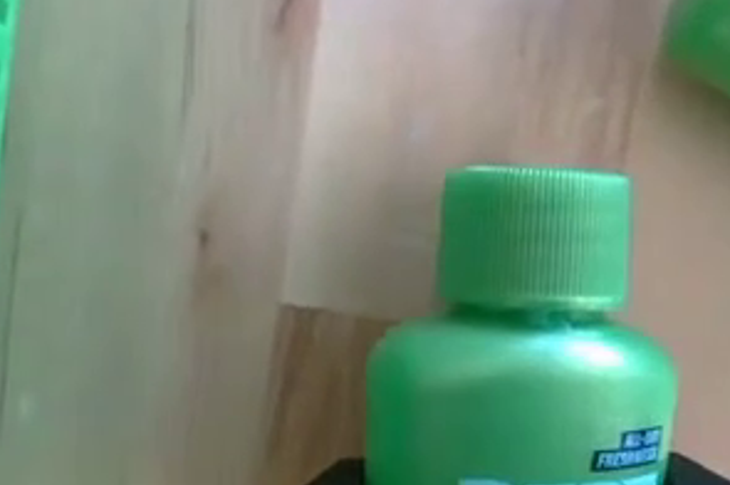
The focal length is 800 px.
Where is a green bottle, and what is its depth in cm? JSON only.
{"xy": [520, 397], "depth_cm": 8.2}
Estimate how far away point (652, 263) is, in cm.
10.7
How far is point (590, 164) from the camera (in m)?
0.105
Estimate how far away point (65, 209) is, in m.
0.105
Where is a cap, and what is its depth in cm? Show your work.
Position in the image: (533, 251)
Edges: (442, 234), (630, 242)
Size in pixels = sqrt((630 - 442)**2 + (242 - 234)**2) = 188 px
True size ~ 2.1 cm
Depth = focal length * true size / size in pixels = 800 * 2.1 / 188 = 8.9 cm
